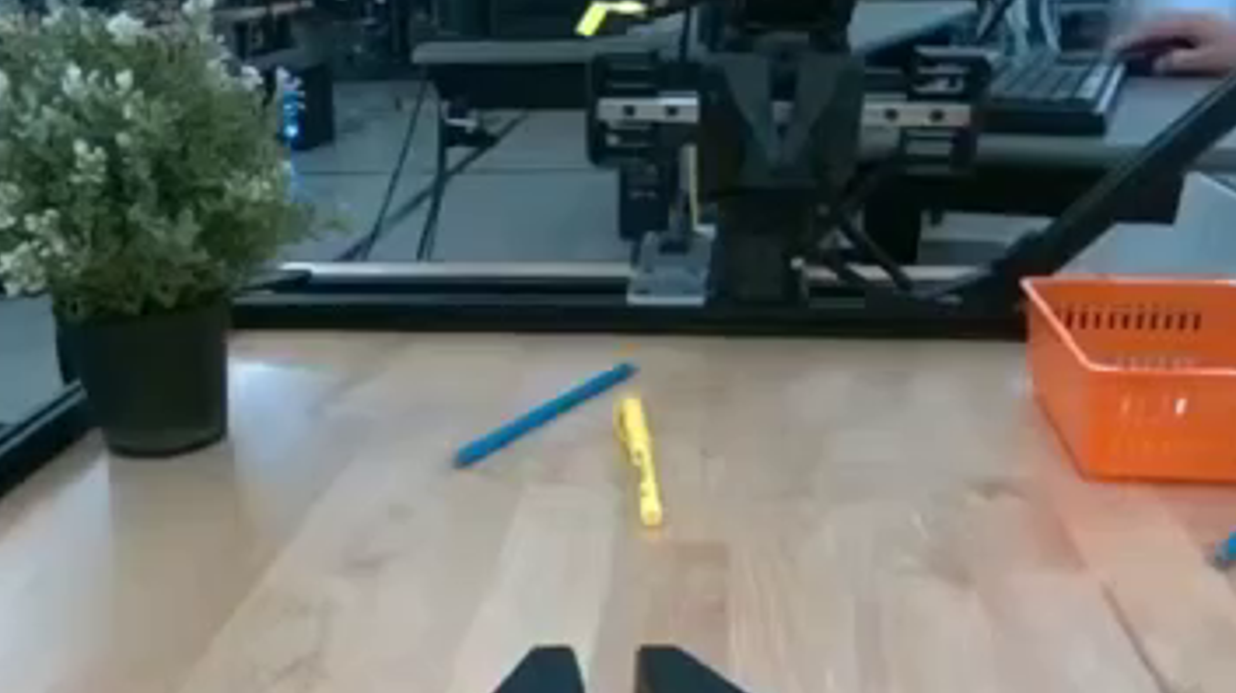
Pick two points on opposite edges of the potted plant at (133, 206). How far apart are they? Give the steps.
True size ≈ 14.0 cm
Edge pixels: (35, 292), (264, 92)
Apparent size = √((264 − 35)² + (292 − 92)²) = 304 px
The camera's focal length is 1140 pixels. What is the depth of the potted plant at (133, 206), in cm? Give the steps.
Depth = focal length × true size ÷ apparent size = 1140 × 14.0 ÷ 304 = 52.5 cm
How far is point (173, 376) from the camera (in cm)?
56.0
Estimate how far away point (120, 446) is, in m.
0.584
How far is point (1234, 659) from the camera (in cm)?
38.5
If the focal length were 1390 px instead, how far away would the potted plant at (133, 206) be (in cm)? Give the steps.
Depth = focal length × true size ÷ apparent size = 1390 × 14.0 ÷ 304 = 64.0 cm
